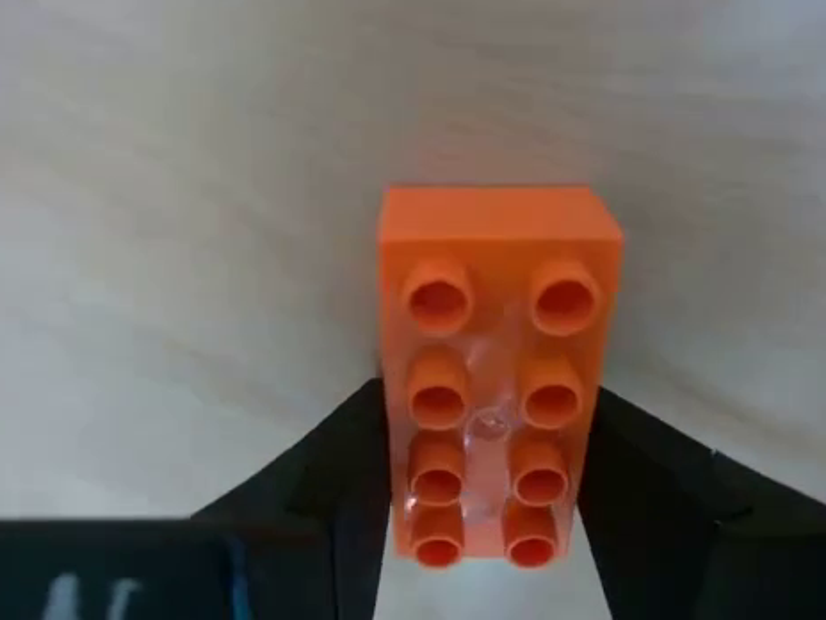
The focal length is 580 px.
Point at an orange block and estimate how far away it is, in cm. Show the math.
Pixel: (493, 364)
Edges: (383, 376), (600, 376)
Apparent size = 600 - 383 = 217 px
Real size: about 3.0 cm
Distance = focal length * real size / apparent size = 580 * 3.0 / 217 = 8.0 cm
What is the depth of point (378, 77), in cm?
7.7
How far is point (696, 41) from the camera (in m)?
0.07
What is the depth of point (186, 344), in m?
0.10
